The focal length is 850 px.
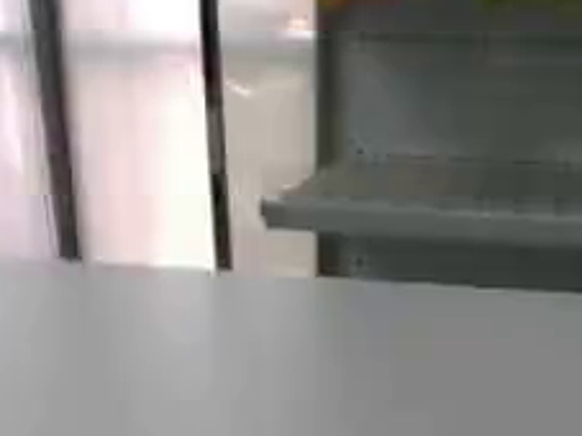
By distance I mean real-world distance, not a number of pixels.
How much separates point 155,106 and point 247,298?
1.41 metres

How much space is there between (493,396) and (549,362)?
61 mm

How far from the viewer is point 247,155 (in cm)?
188.8

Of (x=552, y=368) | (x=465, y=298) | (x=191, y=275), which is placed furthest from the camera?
(x=191, y=275)

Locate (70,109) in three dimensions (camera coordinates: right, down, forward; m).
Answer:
(-0.466, -0.232, 2.054)

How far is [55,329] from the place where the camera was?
0.57 metres

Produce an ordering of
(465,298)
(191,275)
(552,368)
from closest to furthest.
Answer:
(552,368), (465,298), (191,275)

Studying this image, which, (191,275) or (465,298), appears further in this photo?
(191,275)

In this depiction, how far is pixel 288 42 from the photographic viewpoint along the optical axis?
5.908ft

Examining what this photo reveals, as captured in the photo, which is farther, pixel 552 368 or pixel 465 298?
pixel 465 298

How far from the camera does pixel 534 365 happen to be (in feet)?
1.55

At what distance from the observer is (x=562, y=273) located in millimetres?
1458

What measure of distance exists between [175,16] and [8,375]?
1499 mm

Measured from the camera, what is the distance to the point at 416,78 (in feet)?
5.00

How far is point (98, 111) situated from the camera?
2029 mm

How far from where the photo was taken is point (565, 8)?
4.620ft

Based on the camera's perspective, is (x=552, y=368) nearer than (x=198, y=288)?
Yes

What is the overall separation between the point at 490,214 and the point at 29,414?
81.6 centimetres

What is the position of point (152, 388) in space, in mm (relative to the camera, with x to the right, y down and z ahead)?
(-72, 92, 475)

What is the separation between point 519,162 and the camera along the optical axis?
1.48 metres

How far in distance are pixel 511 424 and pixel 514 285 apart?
1.13 m

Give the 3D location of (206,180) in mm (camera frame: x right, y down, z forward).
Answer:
(-173, -77, 1963)

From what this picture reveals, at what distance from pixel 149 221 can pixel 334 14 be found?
72.8 centimetres
